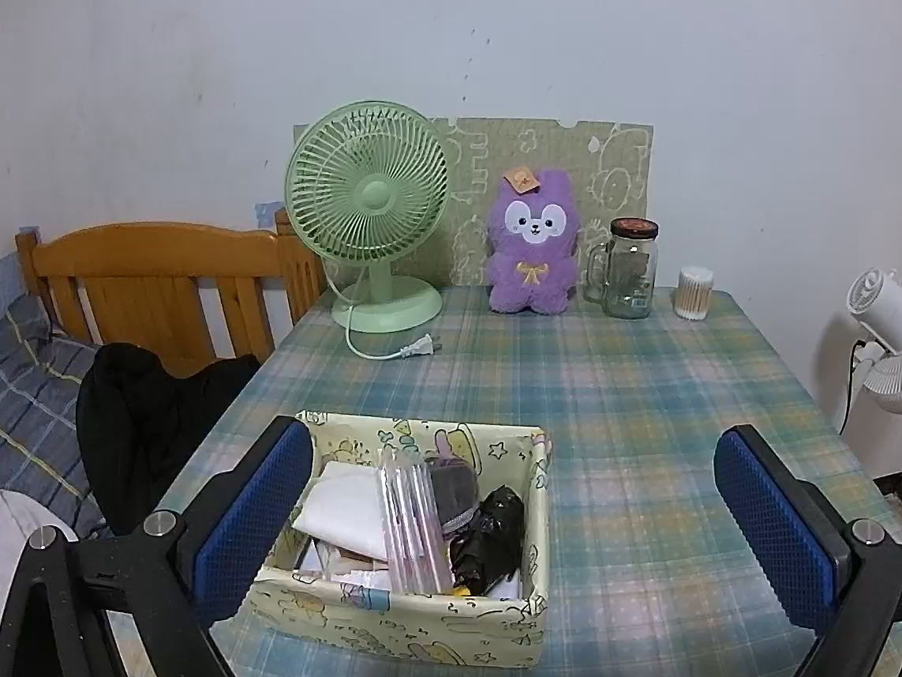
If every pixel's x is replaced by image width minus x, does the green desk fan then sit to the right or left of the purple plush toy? Right
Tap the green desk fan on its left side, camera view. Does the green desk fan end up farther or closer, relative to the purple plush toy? Closer
